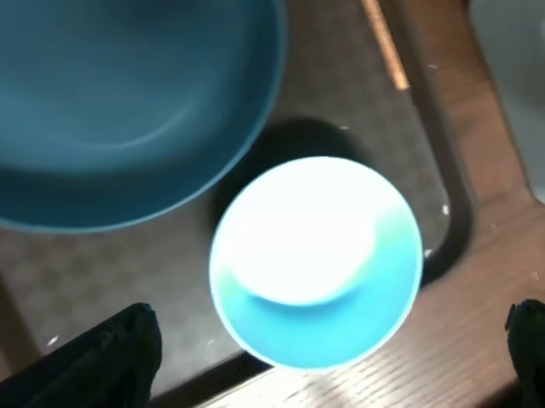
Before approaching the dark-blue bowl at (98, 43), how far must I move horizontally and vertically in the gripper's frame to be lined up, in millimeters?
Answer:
135 millimeters left / 33 millimeters up
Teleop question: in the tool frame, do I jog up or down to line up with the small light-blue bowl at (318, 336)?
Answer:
down
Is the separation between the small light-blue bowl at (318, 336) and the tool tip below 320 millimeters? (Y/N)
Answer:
Y
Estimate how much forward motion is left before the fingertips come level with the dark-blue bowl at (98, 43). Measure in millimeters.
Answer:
181 millimeters
